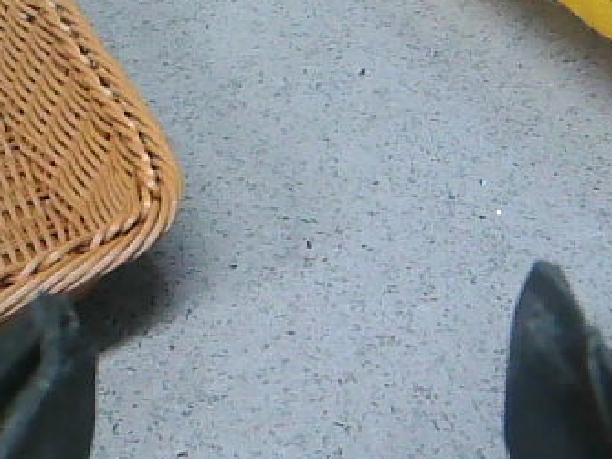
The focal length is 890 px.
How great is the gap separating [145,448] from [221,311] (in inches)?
2.40

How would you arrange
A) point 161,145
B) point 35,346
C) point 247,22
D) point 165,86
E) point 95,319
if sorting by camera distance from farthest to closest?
point 247,22 > point 165,86 > point 95,319 > point 161,145 > point 35,346

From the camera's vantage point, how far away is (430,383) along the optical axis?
333 millimetres

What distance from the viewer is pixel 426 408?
0.33 m

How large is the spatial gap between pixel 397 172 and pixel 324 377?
111mm

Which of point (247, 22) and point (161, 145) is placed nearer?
point (161, 145)

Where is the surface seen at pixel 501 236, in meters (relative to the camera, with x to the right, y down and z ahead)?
(0.083, 0.003, 0.379)

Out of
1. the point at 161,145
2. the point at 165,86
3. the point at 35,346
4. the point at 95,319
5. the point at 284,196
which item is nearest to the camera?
the point at 35,346

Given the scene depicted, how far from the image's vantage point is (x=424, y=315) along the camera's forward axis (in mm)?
353

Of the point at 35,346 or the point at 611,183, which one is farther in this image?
the point at 611,183

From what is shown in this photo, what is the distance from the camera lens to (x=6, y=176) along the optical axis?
37.9cm

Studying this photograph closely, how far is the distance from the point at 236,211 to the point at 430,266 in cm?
8.7

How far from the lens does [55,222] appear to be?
0.36 meters

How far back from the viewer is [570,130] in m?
0.42

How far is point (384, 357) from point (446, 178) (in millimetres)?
99

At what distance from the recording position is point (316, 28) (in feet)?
1.56

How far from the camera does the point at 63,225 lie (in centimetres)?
36.5

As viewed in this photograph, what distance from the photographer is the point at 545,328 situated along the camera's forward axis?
10.4 centimetres

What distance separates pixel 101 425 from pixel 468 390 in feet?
0.43

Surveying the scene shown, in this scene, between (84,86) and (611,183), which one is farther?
(611,183)

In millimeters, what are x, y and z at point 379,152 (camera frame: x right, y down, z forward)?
(34, -36, 412)

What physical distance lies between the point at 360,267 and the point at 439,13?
0.597 ft

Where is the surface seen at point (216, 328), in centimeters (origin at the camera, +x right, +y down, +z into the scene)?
(-3.4, 3.8, 34.9)
